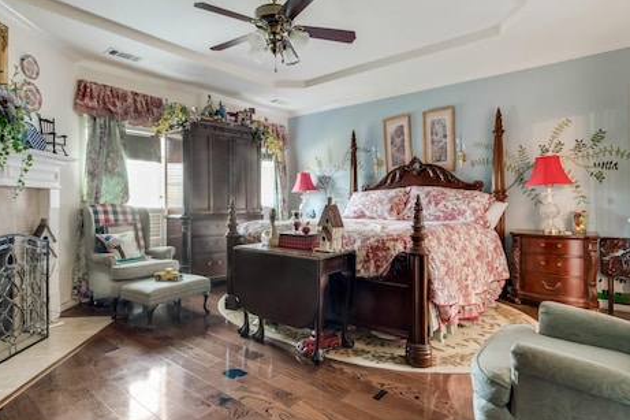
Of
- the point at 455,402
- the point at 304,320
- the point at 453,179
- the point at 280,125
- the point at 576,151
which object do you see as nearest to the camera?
the point at 455,402

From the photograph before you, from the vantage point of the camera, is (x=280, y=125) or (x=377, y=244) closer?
(x=377, y=244)

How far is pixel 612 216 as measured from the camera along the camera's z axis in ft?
11.8

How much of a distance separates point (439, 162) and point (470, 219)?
3.81 feet

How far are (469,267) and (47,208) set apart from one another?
12.3 ft

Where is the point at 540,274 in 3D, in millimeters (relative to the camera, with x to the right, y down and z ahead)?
(2250, 638, 3636)

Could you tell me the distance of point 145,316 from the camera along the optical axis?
11.1ft

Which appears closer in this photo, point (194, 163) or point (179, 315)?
point (179, 315)

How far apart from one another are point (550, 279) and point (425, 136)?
2.20 metres

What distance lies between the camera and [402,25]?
3.26 metres

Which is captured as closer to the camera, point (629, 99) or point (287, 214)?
point (629, 99)

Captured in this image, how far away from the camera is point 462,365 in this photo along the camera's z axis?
2398 millimetres

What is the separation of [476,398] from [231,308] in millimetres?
2693

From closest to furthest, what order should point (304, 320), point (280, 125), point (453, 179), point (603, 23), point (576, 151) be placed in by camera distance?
point (304, 320) < point (603, 23) < point (576, 151) < point (453, 179) < point (280, 125)

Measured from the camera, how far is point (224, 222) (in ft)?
15.2

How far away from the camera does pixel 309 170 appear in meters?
6.10

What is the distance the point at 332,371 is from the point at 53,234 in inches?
107

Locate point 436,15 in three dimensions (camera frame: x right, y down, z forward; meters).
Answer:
(1.05, -1.68, 3.08)

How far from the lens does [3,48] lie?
9.17ft

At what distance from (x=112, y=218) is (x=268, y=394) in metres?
2.73

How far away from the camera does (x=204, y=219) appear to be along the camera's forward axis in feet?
14.6

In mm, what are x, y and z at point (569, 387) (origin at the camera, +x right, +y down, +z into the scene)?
(812, 567, 1175)

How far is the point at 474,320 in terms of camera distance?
3.27 meters
